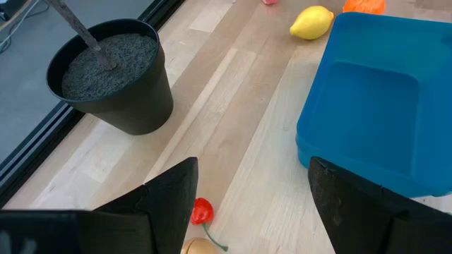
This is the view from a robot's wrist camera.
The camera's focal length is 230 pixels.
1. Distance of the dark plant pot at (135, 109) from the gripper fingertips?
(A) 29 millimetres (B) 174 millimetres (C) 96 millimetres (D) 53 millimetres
(B)
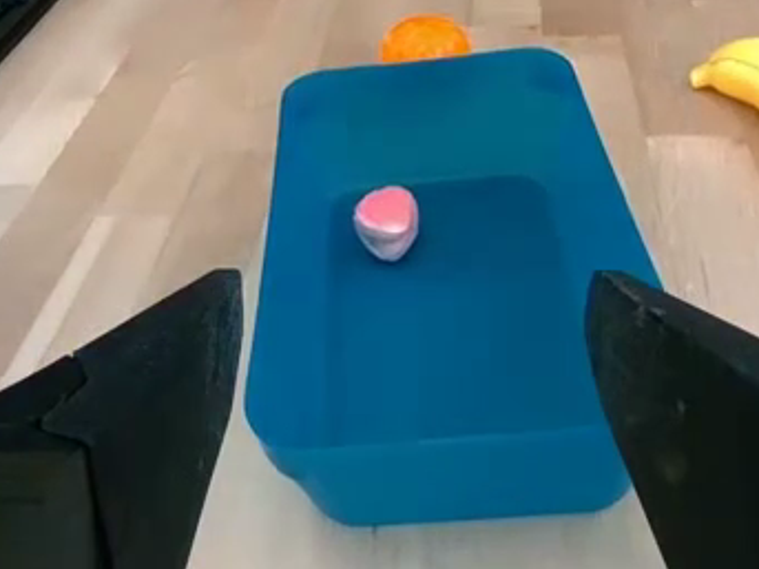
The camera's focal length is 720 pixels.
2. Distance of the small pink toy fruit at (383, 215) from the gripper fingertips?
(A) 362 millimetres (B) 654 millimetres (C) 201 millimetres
(C)
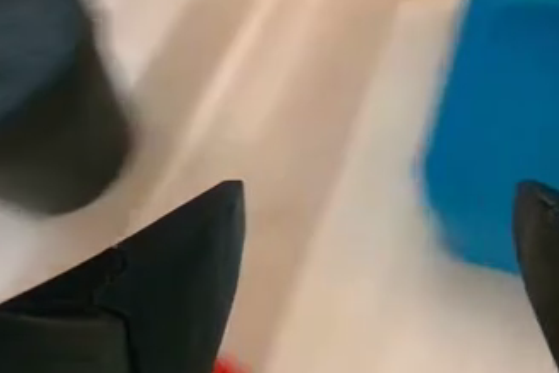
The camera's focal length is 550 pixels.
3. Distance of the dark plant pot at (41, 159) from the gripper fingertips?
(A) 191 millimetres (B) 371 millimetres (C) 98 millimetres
(A)
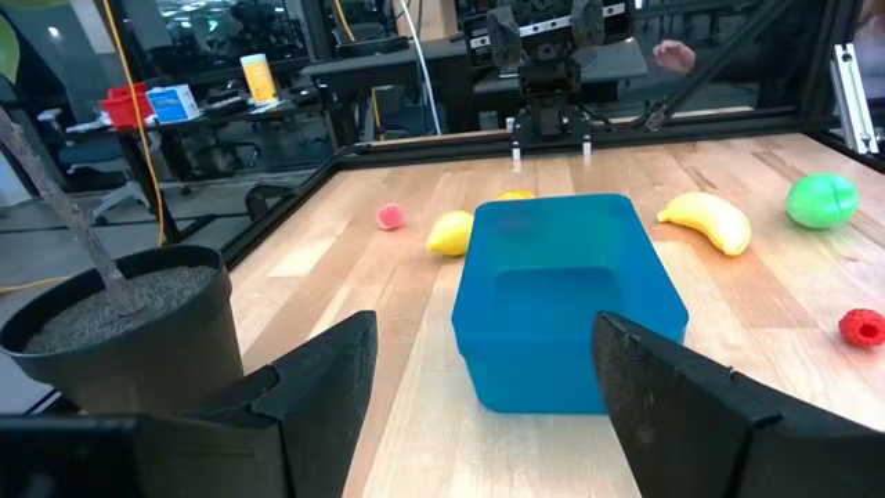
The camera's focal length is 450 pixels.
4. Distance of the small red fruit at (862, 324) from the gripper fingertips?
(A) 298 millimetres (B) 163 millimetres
(A)
